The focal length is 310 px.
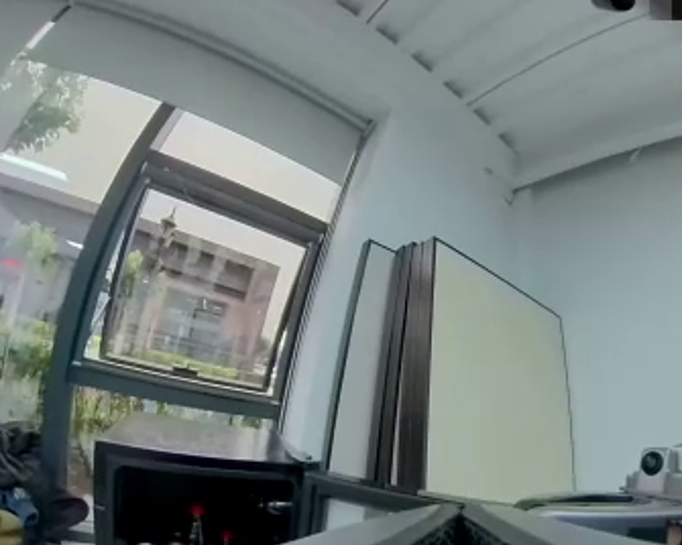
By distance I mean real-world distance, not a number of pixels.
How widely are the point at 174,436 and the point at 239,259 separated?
99.9cm

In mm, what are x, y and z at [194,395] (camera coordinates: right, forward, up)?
(-620, 1221, -456)

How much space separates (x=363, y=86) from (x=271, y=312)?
3.893 feet

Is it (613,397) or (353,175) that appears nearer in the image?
(613,397)

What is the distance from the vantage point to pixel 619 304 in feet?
3.349

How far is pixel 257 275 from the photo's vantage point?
150.4cm

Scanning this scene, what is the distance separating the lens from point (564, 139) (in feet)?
5.146

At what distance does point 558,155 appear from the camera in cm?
160.7

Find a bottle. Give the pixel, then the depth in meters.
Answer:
(198, 539), 0.494 meters

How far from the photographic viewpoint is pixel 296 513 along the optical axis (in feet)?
1.533

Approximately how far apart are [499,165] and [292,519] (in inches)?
83.44

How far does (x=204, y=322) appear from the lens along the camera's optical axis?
4.491 feet

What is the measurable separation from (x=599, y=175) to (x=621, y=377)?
1.195 m

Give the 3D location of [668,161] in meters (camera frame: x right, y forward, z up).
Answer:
(1.561, 1.027, 0.734)

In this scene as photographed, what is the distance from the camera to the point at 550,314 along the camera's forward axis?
1.247m

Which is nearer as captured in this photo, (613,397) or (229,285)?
(613,397)

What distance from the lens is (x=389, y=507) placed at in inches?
15.80
